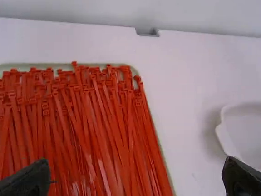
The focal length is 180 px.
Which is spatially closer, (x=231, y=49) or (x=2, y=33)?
(x=2, y=33)

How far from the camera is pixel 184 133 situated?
343mm

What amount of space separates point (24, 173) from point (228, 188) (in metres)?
0.097

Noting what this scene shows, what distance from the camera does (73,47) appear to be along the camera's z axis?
37.7cm

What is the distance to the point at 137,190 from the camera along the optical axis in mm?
254

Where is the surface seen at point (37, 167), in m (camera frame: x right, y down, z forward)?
(-0.044, 0.033, 0.083)

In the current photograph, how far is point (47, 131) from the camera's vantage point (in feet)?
0.857

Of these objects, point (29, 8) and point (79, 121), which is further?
point (29, 8)

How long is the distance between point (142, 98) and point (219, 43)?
0.368 metres

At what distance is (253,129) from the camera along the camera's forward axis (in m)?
0.392

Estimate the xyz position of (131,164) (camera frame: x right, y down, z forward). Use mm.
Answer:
(2, 103, 270)

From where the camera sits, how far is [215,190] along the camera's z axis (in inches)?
11.78

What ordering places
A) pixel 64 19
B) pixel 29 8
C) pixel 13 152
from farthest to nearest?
pixel 64 19 → pixel 29 8 → pixel 13 152

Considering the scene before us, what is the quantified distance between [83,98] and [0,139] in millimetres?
127

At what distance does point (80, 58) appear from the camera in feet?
1.204

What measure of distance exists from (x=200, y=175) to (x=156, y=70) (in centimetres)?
23.3

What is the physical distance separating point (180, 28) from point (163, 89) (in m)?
0.255

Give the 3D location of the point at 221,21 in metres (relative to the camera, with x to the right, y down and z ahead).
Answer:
(0.288, -0.240, 0.554)

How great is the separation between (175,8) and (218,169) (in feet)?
1.330

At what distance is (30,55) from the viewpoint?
1.111 feet

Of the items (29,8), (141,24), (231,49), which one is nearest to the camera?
(29,8)

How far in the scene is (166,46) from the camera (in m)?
0.467

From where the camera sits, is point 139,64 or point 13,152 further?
point 139,64
